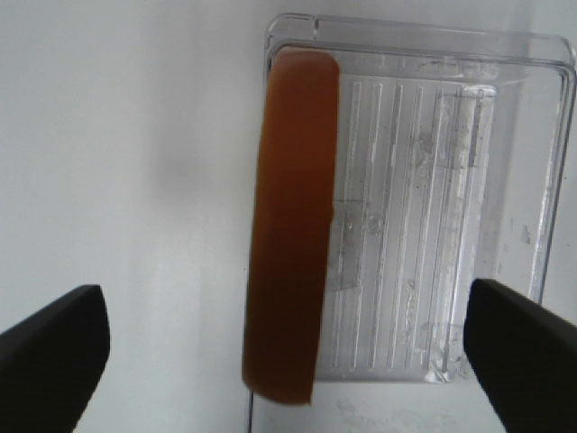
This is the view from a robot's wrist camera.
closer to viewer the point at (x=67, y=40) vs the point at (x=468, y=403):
point at (x=67, y=40)
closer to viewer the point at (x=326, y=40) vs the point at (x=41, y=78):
point at (x=326, y=40)
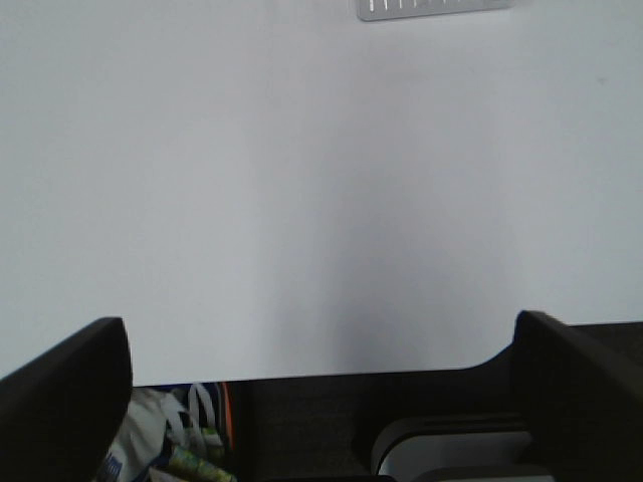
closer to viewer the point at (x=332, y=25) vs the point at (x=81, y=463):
point at (x=81, y=463)
